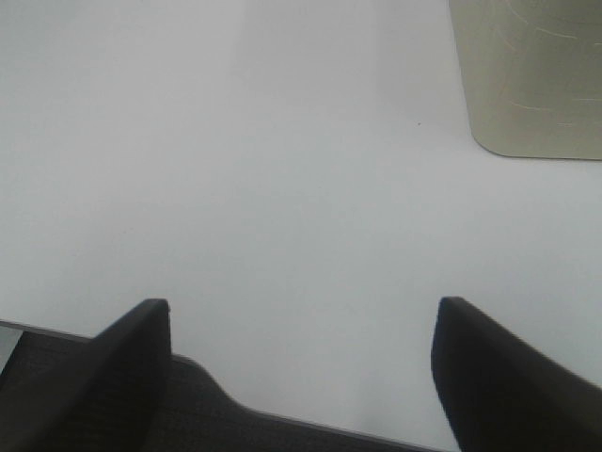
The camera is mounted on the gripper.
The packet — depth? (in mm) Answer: no packet in view
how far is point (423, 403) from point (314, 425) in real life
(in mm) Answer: 73 millimetres
